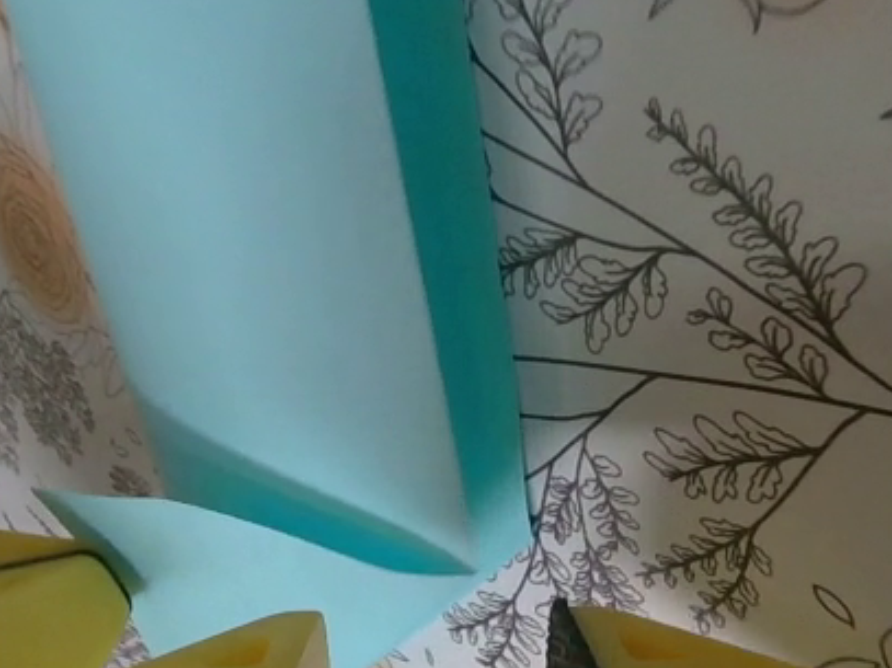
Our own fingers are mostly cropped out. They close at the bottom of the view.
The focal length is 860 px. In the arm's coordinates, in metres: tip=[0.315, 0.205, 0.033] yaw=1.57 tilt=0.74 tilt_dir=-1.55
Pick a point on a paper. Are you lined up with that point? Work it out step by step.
Paper: at (235, 189)
Where the gripper would land if it went straight down: (557, 546)
Error right in the image ≈ -0.044 m
Error up in the image ≈ 0.040 m
Image right, in the arm's axes = (cos(yaw), sin(yaw)) = (cos(1.57), sin(1.57)) = (0.001, 1.000)
Image up, in the arm's axes = (-sin(yaw), cos(yaw)) = (-1.000, 0.001)
Move = error right × image right + error up × image up = -0.044 × (0.001, 1.000) + 0.040 × (-1.000, 0.001) = (-0.040, -0.044) m
Target = tip + move = (0.315, 0.205) + (-0.040, -0.044) = (0.275, 0.161) m
Length of the move = √((-0.040)² + (-0.044)²) = 0.059 m
Lined up (within 0.02 m)? 0.059 ≥ 0.02, so no
